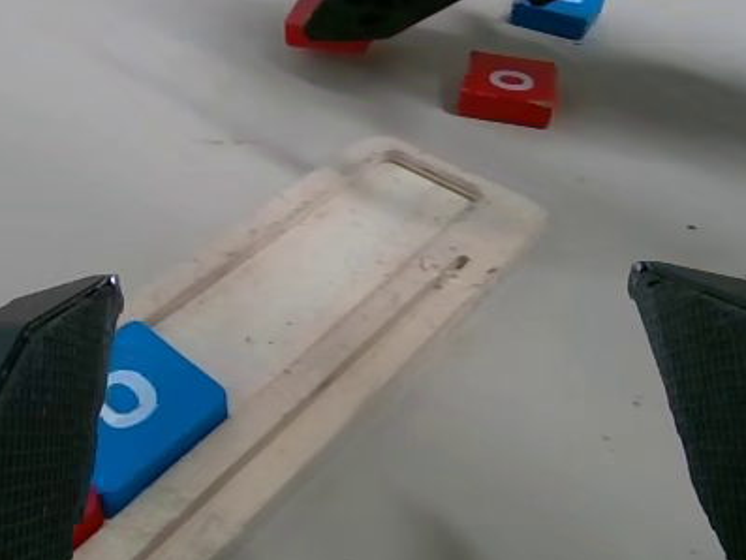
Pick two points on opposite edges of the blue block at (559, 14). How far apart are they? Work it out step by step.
Actual span ≈ 3.2 cm
Endpoints: (512, 14), (598, 14)
Apparent span = 598 - 512 = 86 px
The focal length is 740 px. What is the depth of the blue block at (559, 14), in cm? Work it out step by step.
Distance from the camera = focal length × actual span / apparent span = 740 × 3.2 / 86 = 27.5 cm
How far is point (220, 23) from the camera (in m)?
0.286
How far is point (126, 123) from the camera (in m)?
0.235
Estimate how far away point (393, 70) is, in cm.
26.3
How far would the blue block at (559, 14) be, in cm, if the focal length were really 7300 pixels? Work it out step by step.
Distance from the camera = focal length × actual span / apparent span = 7300 × 3.2 / 86 = 271.6 cm
